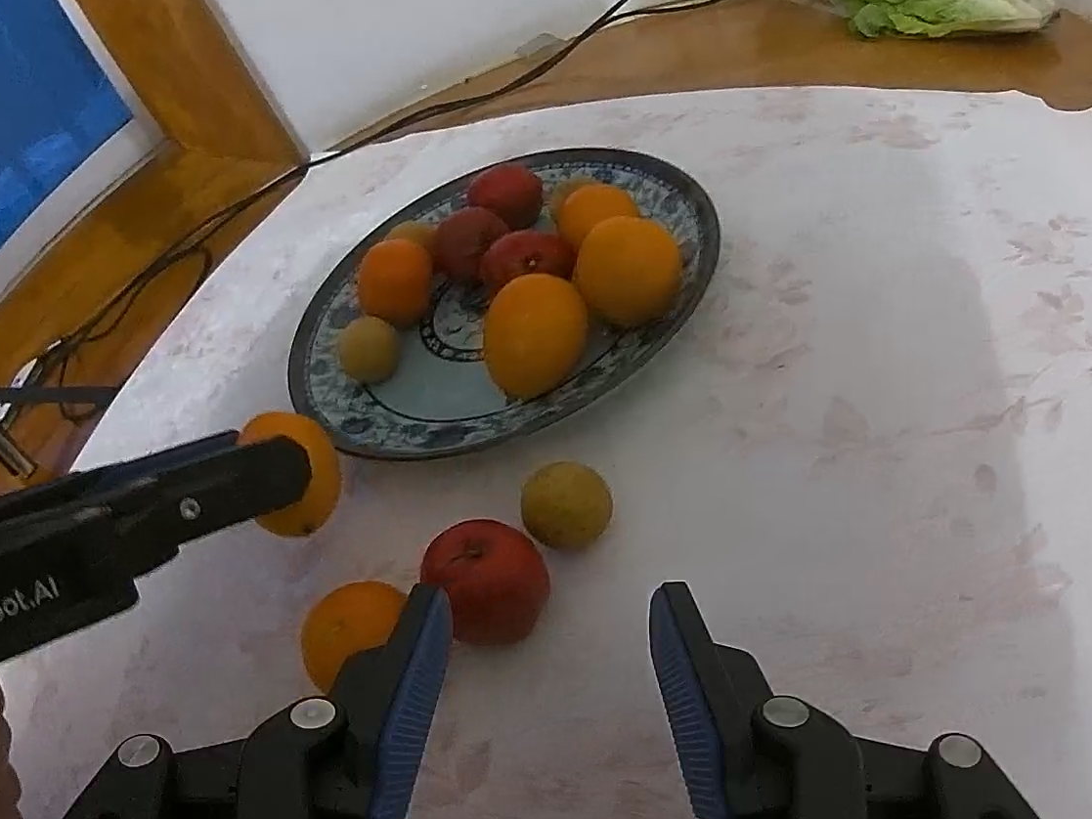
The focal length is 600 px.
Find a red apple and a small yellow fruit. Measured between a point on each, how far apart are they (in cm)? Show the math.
Red apple: at (490, 571), depth ≈ 13.4 cm
Small yellow fruit: at (565, 504), depth ≈ 15.0 cm
Offset across the image ≈ 2.2 cm
Depth offset = 15.0 - 13.4 = 1.6 cm
Total distance = √(offset across the image² + depth offset²) = √(2.2² + 1.6²) = 2.7 cm
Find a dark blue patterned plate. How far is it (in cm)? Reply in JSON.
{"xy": [441, 408], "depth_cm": 20.5}
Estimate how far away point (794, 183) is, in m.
0.227
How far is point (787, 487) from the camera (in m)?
0.152
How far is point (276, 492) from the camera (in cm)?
14.5
